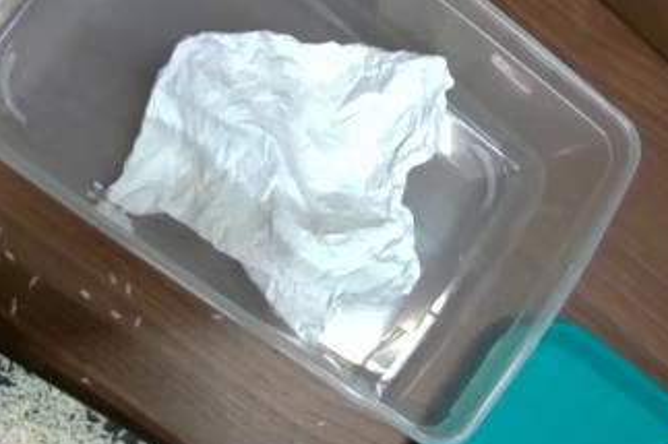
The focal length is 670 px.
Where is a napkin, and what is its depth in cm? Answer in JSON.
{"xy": [294, 174], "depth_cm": 34.9}
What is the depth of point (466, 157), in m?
0.414
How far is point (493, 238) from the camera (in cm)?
41.5
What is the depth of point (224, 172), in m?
0.345
